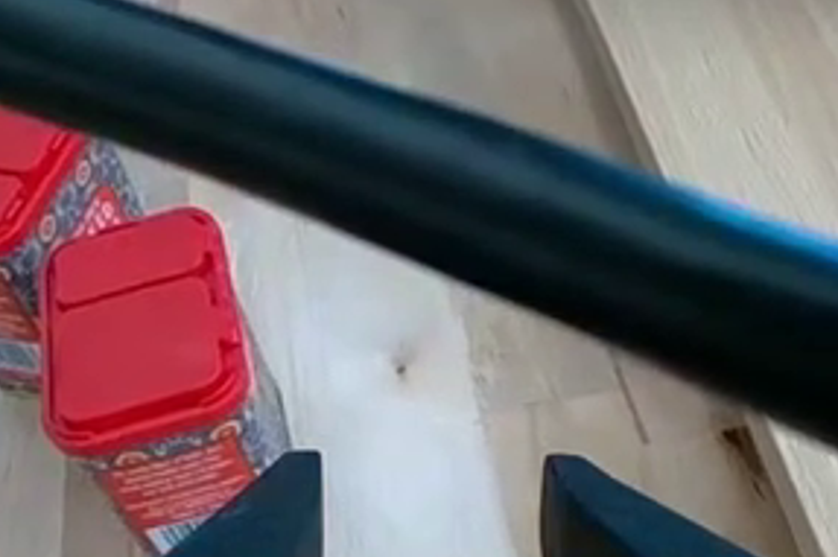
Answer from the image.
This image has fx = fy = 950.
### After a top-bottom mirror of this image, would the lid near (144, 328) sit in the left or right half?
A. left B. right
A.

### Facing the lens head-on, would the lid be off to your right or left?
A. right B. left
A.

